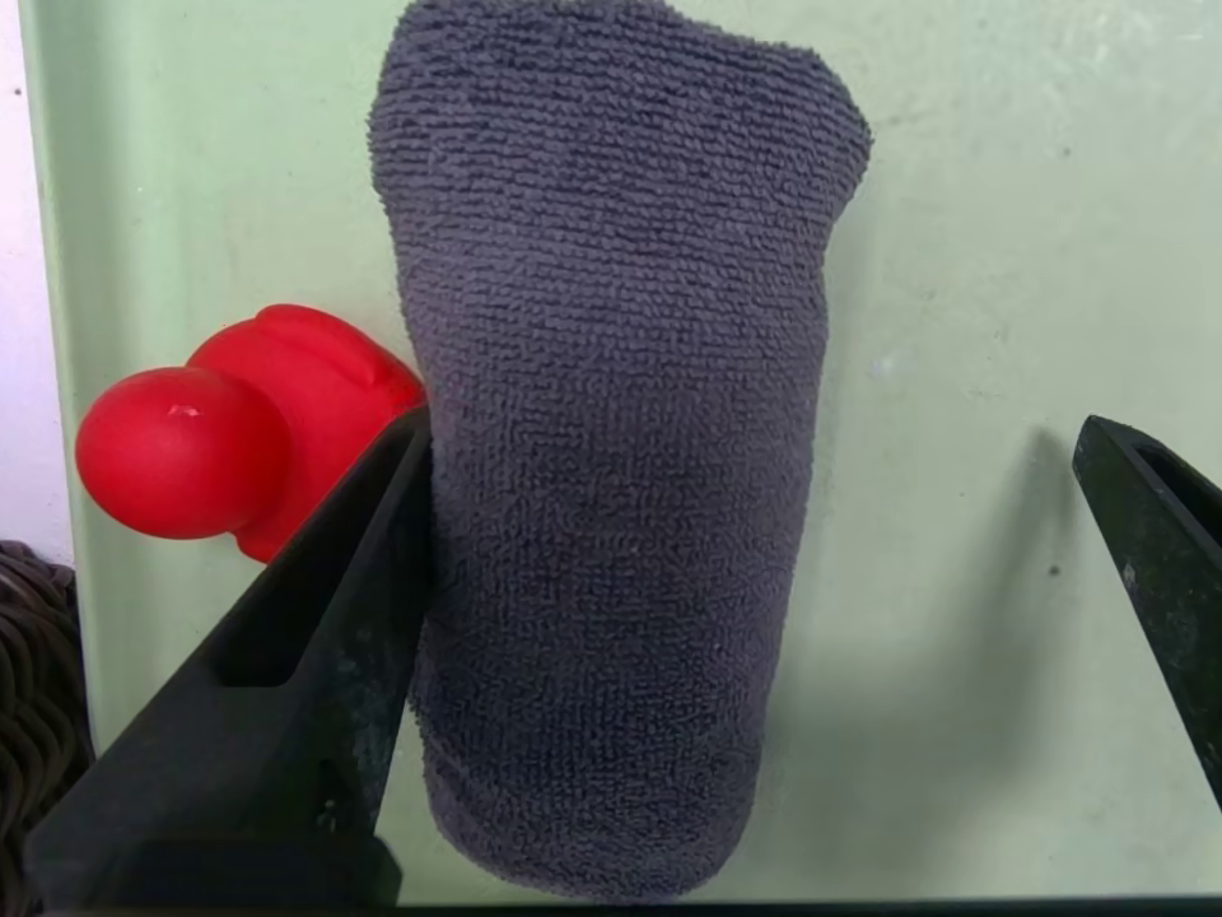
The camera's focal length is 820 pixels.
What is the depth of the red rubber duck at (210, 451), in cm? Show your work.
Real size ~ 4.4 cm
Opposite edges: (136, 529), (337, 318)
Apparent size = sqrt((337 - 136)**2 + (529 - 318)**2) = 291 px
Distance = focal length * real size / apparent size = 820 * 4.4 / 291 = 12.4 cm
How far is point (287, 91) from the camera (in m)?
0.142
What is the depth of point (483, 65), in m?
0.083
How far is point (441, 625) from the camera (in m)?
0.102
